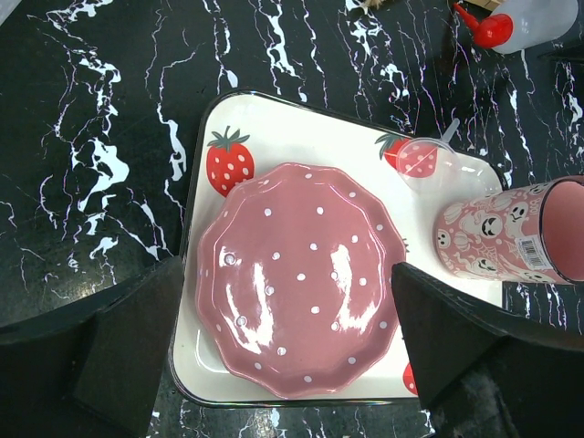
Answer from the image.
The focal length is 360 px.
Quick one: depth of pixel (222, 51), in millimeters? Its depth is about 324 millimeters.
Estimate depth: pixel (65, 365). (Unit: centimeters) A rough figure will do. That's 7 centimeters.
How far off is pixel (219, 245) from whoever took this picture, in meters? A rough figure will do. I'd say 0.29 meters.
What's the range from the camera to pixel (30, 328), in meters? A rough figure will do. Its depth is about 0.07 meters.
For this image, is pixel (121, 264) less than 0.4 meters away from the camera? Yep
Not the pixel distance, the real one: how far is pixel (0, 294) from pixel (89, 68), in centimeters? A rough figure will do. Approximately 18 centimeters.
